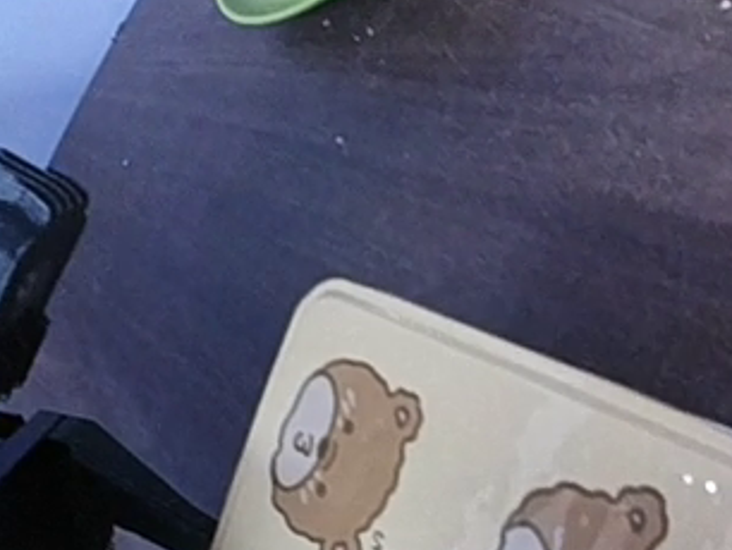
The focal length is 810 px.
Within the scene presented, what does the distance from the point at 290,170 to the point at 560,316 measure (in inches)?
5.49

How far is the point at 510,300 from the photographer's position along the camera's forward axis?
21.9 cm

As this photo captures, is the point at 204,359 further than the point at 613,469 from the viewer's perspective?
Yes

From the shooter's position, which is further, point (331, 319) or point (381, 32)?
point (381, 32)

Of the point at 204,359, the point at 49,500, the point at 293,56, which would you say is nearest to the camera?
the point at 49,500

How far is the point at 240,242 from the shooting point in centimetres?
31.5

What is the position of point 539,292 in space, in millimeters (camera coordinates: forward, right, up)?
(214, 46, -5)

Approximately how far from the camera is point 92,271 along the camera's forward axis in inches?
15.69

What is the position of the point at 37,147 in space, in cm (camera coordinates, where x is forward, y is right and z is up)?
(53.0, -22.8, 9.2)

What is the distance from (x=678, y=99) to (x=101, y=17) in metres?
0.45

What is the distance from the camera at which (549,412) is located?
128 millimetres

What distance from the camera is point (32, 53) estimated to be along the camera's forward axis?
51.2 centimetres

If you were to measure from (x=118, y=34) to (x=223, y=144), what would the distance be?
20.2cm

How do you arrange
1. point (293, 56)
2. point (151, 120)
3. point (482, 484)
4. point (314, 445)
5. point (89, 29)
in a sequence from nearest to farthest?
point (482, 484), point (314, 445), point (293, 56), point (151, 120), point (89, 29)

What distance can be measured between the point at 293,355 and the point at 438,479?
0.159 ft

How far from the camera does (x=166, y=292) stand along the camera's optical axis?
0.34 m

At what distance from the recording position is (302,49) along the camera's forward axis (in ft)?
1.11

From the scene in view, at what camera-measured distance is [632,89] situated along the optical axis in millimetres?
216

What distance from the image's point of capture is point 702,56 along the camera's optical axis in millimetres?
205

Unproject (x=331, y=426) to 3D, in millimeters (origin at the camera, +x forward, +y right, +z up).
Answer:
(160, -7, -30)

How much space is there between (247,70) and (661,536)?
30.2 centimetres

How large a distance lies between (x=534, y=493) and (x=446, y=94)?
170 millimetres
